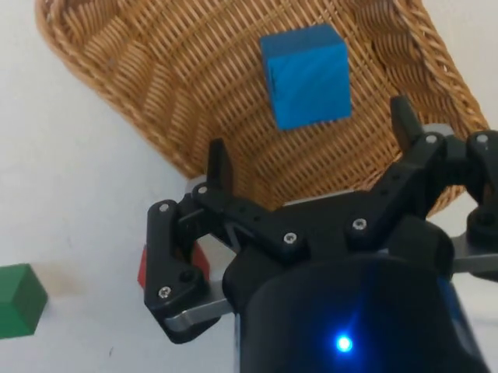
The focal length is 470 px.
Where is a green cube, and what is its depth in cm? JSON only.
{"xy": [23, 295], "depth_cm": 44.8}
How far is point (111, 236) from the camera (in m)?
0.453
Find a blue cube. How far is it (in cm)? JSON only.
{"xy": [305, 60], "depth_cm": 29.3}
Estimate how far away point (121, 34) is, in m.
0.321
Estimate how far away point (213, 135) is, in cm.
36.5
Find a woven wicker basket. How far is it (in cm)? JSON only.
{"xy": [175, 64], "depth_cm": 34.3}
